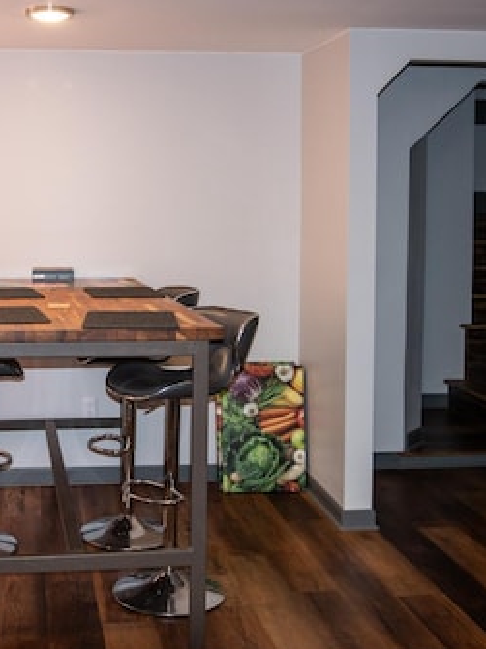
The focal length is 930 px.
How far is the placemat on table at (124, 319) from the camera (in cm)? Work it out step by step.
Edges: (83, 320), (176, 320)
Actual size ≈ 30.7 cm
Apparent size = 176 − 83 = 93 px
Distance from the camera = focal length × actual size / apparent size = 930 × 30.7 / 93 = 307.0 cm
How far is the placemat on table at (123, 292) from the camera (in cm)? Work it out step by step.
Edges: (85, 293), (159, 291)
Actual size ≈ 33.3 cm
Apparent size = √((159 − 85)² + (293 − 291)²) = 74 px
Distance from the camera = focal length × actual size / apparent size = 930 × 33.3 / 74 = 418.5 cm
